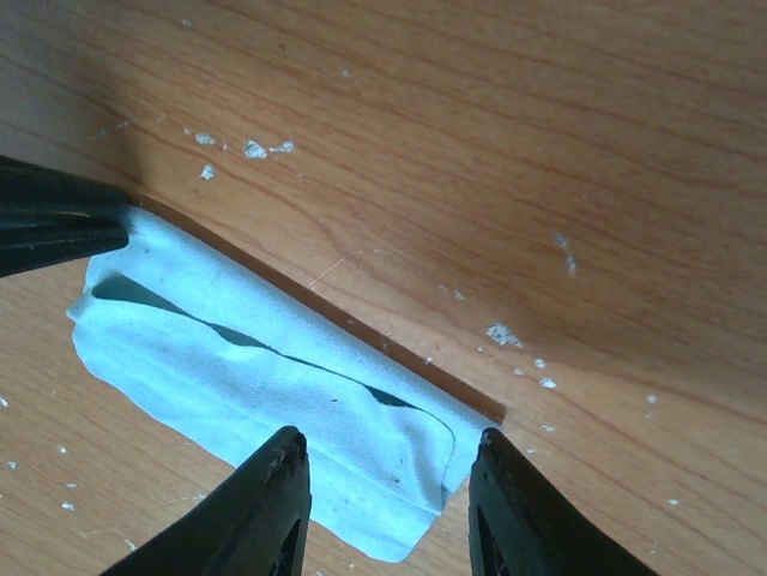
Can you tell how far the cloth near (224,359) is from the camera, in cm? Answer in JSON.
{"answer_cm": 14.5}
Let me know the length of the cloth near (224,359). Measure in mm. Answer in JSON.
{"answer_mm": 132}
